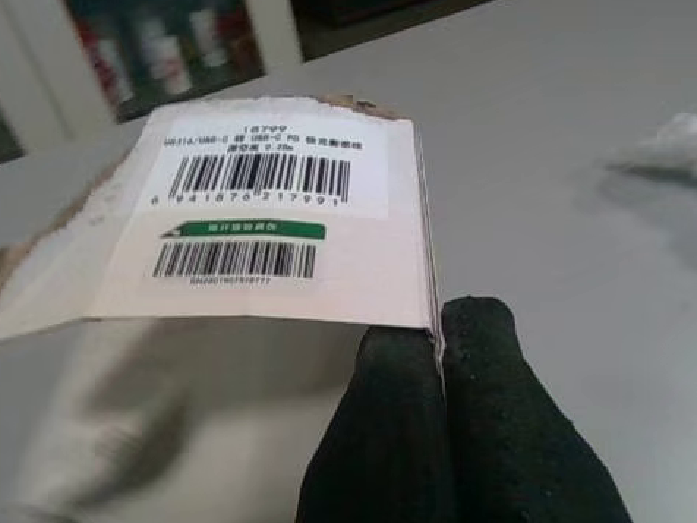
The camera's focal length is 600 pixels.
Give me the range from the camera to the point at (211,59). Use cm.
98.6
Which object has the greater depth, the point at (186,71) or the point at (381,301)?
point at (186,71)
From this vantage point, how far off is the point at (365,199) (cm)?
11.8
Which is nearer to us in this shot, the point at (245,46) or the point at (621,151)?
point at (621,151)
